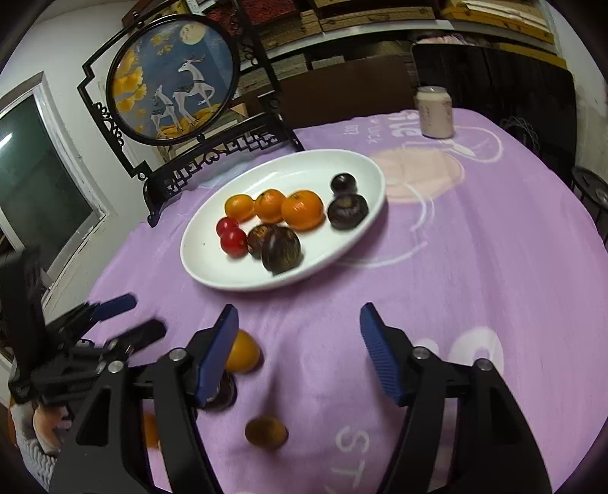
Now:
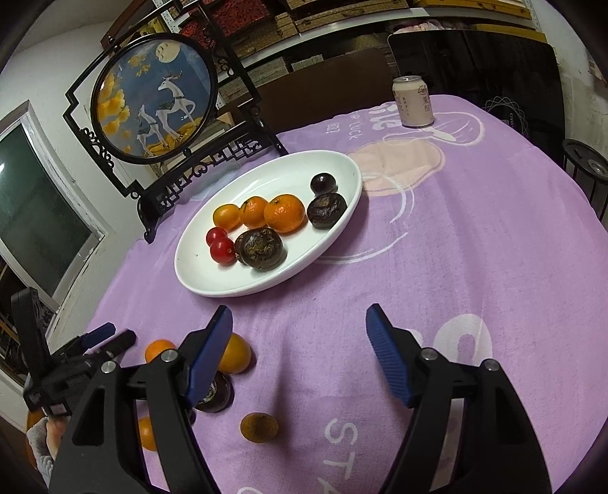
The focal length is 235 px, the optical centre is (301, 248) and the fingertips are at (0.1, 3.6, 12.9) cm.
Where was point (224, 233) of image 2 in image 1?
[236, 224]
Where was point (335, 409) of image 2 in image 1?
[347, 417]
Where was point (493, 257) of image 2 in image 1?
[508, 274]
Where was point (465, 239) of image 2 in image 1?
[482, 254]
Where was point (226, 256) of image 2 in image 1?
[238, 248]
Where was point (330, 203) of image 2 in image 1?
[352, 205]
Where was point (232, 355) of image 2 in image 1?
[239, 352]
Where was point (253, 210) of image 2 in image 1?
[270, 203]
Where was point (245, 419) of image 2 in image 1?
[250, 422]
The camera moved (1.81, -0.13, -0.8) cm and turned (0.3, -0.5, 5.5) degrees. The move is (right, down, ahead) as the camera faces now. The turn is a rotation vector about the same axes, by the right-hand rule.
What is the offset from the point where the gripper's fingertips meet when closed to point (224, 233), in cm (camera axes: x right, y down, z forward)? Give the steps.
Match in image 1: (236, 224)
Lens distortion: too large to triangulate
Estimated depth: about 27.8 cm
Right of the camera: about -9.5 cm
Down from the camera: about -1.8 cm
Offset = (right, down, depth) - fingertips = (-9.5, -1.8, 27.8) - (0.1, 3.6, 12.9) = (-9.6, -5.4, 14.9) cm
If I closed now, would that point be between the fingertips? no
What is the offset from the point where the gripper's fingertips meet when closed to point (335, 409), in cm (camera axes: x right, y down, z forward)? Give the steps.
Match in image 1: (347, 417)
Lens distortion: too large to triangulate
Estimated depth: about 12.5 cm
Right of the camera: about 2.3 cm
Down from the camera: about 10.5 cm
Offset = (right, down, depth) - fingertips = (2.3, 10.5, 12.5) - (0.1, 3.6, 12.9) = (2.2, 6.9, -0.4) cm
If I closed now, would that point be between the fingertips? no
